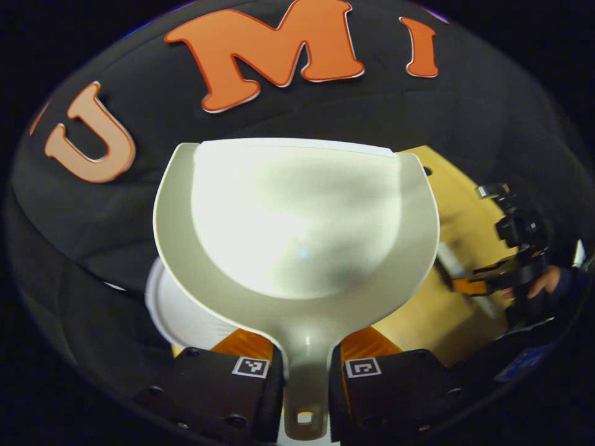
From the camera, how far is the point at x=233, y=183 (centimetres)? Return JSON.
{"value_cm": 15.2}
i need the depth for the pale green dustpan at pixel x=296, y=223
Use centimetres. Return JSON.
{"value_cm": 15.5}
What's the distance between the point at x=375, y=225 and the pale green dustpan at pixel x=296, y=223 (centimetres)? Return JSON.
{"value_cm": 6.5}
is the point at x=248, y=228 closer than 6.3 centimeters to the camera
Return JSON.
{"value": false}
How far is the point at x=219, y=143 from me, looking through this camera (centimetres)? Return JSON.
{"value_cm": 15.0}
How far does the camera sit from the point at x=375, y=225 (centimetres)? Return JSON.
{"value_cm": 15.4}
